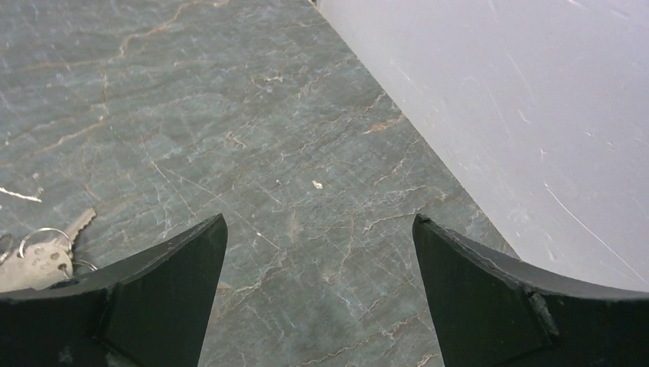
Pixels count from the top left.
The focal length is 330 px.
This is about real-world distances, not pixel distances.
Distance, point x=569, y=14 to point x=518, y=186?

The 3D distance between point x=569, y=14 and point x=518, y=186 comes to 15.1 centimetres.

Give me the direct distance from point x=28, y=103 to point x=629, y=177.

The straight-line distance between point x=28, y=103 and point x=629, y=177 is 47.8 centimetres.

How far is point x=480, y=158 located from point x=585, y=191?

Point x=585, y=191 lies at a distance from point x=480, y=158 of about 9.9 centimetres.

Tell me the distance from the viewpoint to point x=518, y=186.

From the viewpoint of this photo, point x=518, y=186 is 32.3 centimetres away.

Does point x=480, y=158 lie farther from the camera than point x=629, y=177? (Y/N)

Y

How far is point x=585, y=191 from me, looking through this camera?

Point x=585, y=191 appears at a camera distance of 27.6 centimetres.

What depth does the camera see point x=61, y=101 at?

From the lens, point x=61, y=101 is about 27.7 centimetres away.

